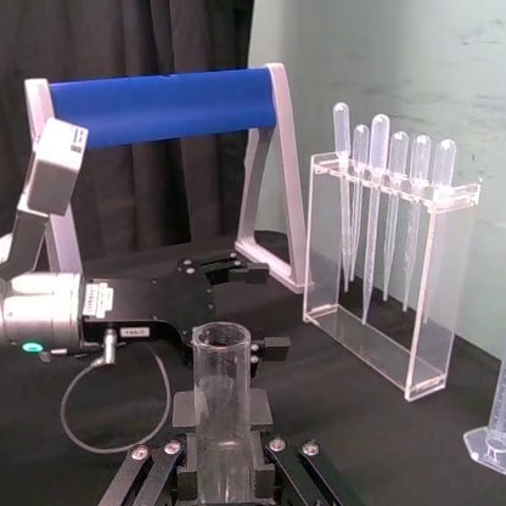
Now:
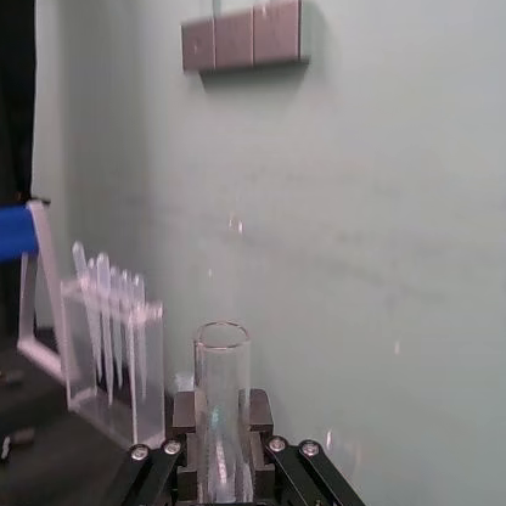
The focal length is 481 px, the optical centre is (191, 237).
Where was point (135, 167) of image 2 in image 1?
[380, 43]
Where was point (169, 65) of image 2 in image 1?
out of view
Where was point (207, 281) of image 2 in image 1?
hidden
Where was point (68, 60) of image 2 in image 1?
out of view
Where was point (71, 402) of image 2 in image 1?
[306, 315]
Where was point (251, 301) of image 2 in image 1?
out of view
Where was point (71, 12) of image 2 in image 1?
out of view
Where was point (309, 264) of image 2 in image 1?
out of view
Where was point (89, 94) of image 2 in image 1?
out of view
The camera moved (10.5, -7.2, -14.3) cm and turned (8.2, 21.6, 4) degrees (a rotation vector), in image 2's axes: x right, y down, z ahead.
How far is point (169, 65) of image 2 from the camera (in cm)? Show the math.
In image 1: out of view, so can't triangulate
Depth by eye ≈ 99.0 cm
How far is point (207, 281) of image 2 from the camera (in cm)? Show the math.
In image 1: hidden, so can't triangulate
Depth by eye ≈ 101.6 cm
